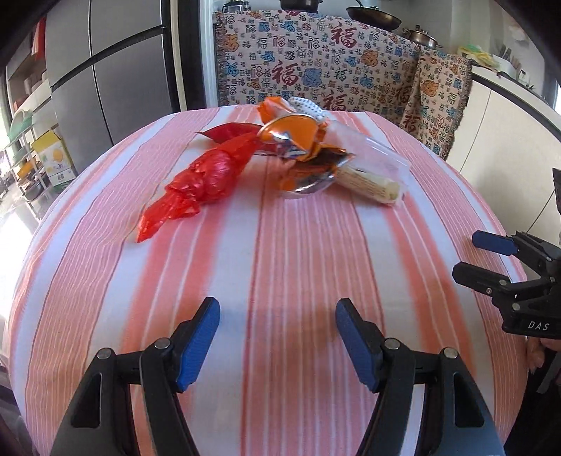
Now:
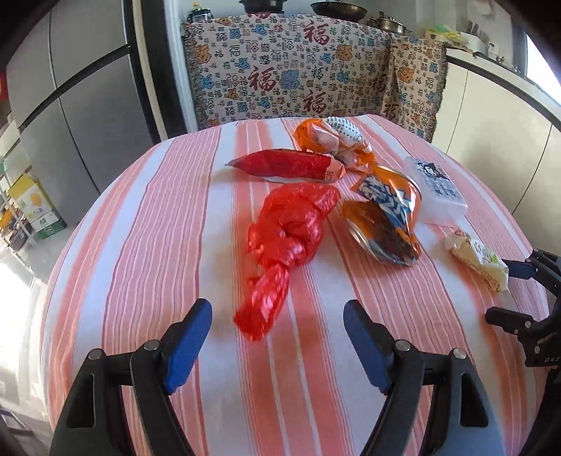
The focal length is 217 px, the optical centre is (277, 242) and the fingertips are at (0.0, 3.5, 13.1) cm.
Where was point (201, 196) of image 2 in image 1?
[175, 156]
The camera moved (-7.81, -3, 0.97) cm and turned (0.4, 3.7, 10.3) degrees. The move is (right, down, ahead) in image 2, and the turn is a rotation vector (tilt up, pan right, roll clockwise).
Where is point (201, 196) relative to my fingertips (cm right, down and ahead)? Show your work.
In image 1: (175, 156)
Lens distortion: too large to triangulate
Estimated depth ≈ 21.3 cm
Right of the camera ≈ -8.0 cm
Down from the camera ≈ -4.8 cm
Offset = (right, down, depth) - fingertips = (-8.0, -4.8, 21.3) - (0.0, 3.5, 13.1) = (-8.0, -8.3, 8.2) cm
If I closed now, would that point be between the fingertips? no
